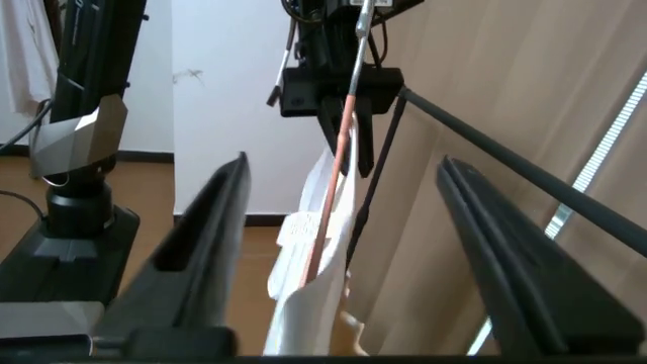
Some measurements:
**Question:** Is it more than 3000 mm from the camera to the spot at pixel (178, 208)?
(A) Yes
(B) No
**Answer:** (B)

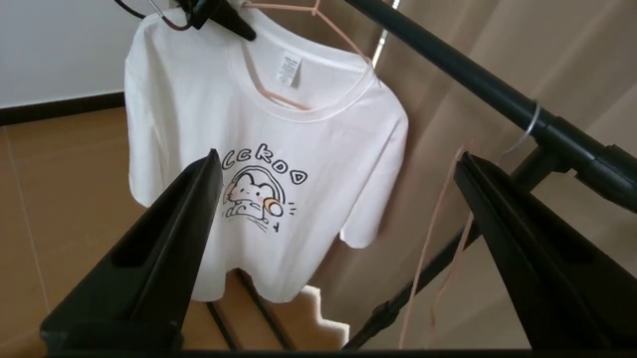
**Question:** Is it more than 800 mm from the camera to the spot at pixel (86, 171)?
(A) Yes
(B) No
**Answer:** (A)

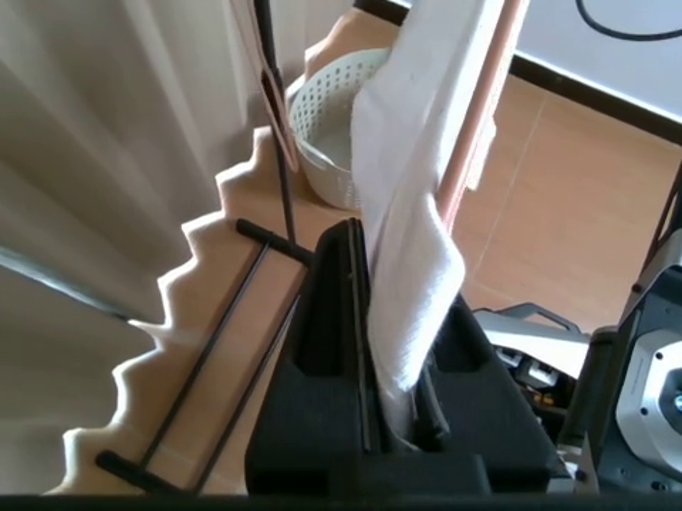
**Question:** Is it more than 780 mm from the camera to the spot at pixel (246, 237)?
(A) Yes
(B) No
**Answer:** (A)

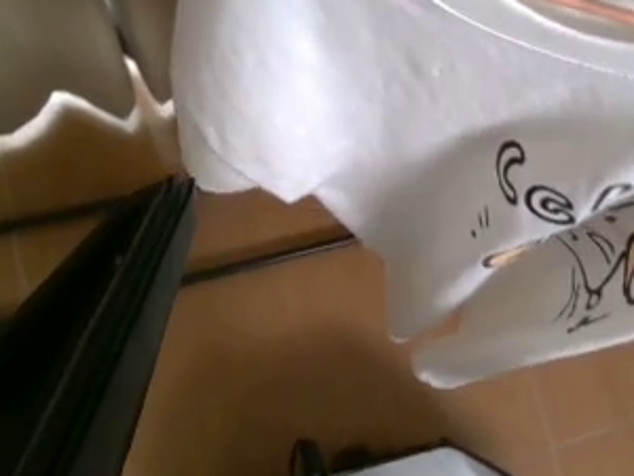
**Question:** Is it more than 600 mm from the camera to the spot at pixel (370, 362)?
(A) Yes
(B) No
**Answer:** (A)

